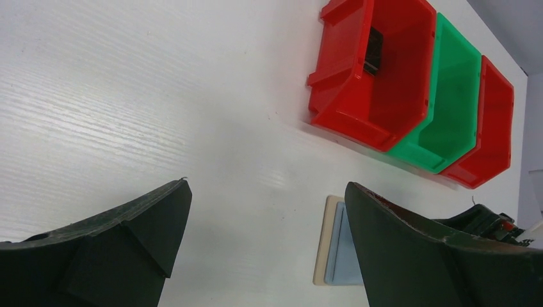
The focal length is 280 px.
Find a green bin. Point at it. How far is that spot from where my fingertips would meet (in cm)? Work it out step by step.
Where the fingertips would meet: pixel (266, 187), depth ~ 14.9 cm
Green bin: pixel (442, 139), depth ~ 40.2 cm
Ahead = object depth - fingertip depth = 40.2 - 14.9 = 25.3 cm
Right of the fingertips ~ 24.8 cm
Down from the fingertips ~ -4.2 cm
Distance = sqrt(ahead**2 + right**2 + down**2) = sqrt(25.3**2 + 24.8**2 + (-4.2)**2) = 35.7 cm
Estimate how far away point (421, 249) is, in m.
0.071
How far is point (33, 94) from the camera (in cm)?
19.1
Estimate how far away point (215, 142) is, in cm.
26.0
